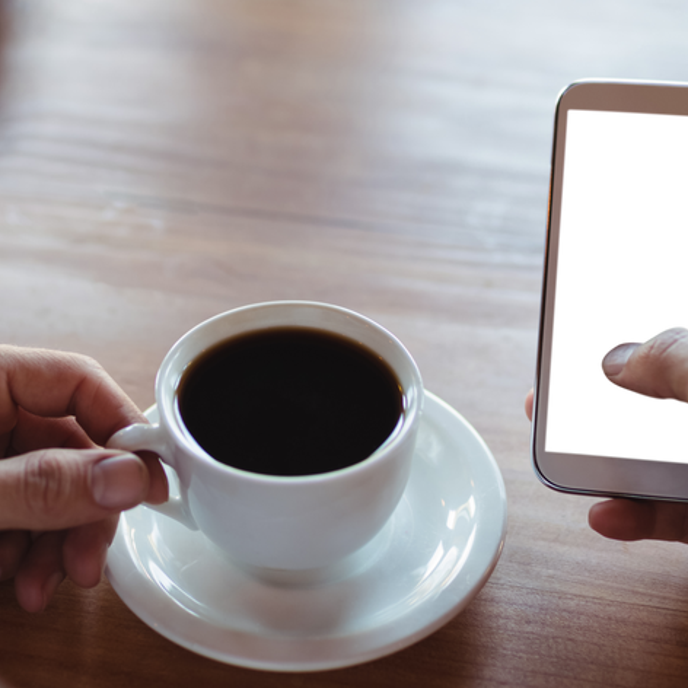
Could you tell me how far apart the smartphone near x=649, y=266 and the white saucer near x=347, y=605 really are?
Approximately 16.6 cm.
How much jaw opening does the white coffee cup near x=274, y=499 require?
Approximately 8.8 cm.
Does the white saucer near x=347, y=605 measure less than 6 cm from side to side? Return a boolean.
False
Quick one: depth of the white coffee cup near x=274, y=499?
About 37.5 cm from the camera.
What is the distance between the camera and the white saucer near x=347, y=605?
Somewhere near 40.8 cm.
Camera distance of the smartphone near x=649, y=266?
About 44.6 cm from the camera.
